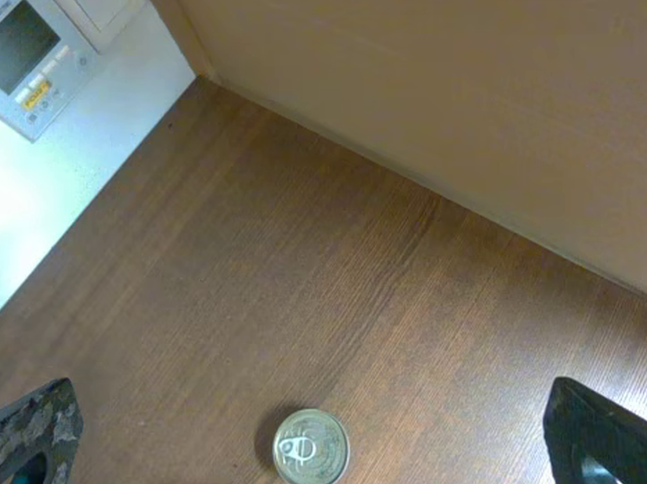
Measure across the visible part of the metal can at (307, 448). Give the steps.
Physical size ≈ 7.4 cm
Edges: (274, 448), (349, 448)
Size in the image = 349 - 274 = 75 px
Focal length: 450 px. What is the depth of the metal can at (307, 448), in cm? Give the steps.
Depth = focal length · physical size / size in the image = 450 · 7.4 / 75 = 44.4 cm
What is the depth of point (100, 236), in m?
0.608
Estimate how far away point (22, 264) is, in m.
0.587
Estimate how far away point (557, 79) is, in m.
0.322
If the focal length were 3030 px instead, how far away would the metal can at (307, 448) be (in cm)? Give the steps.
Depth = focal length · physical size / size in the image = 3030 · 7.4 / 75 = 299.0 cm
